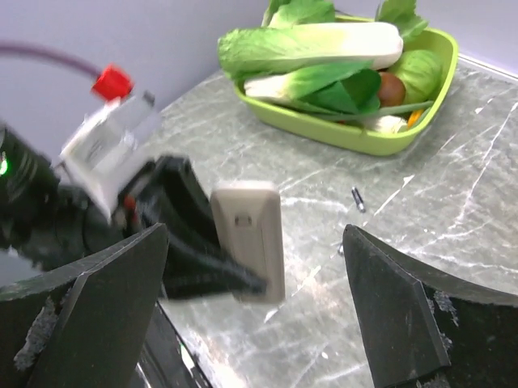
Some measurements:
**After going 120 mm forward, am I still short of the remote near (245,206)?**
No

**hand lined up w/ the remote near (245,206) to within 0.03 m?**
No

